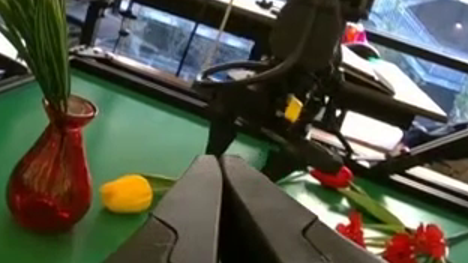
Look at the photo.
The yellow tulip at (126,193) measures 4.6 centimetres across.
